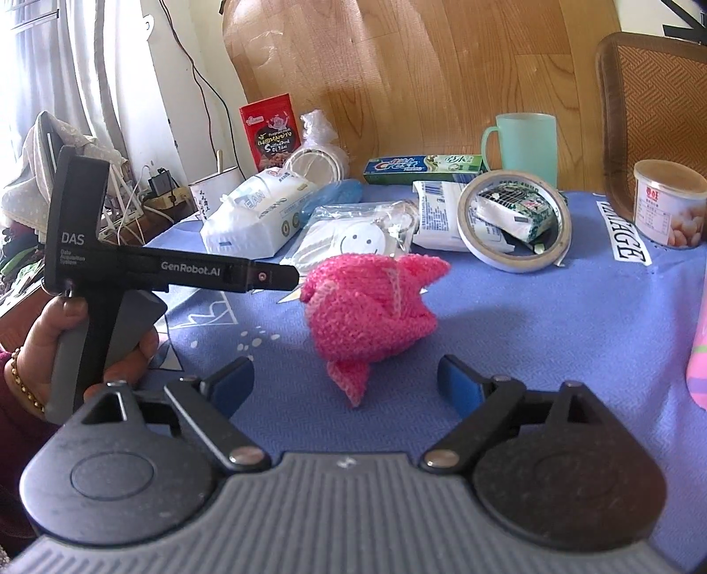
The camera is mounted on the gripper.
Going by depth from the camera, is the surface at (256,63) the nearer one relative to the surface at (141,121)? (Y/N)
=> Y
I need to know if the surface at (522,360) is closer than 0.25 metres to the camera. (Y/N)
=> Y
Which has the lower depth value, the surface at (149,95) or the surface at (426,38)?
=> For the surface at (149,95) versus the surface at (426,38), closer to the camera is the surface at (426,38).
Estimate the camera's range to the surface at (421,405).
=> The z-distance from the camera to the surface at (421,405) is 0.142 metres.
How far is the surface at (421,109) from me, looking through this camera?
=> From the look of it, the surface at (421,109) is 0.484 metres from the camera.
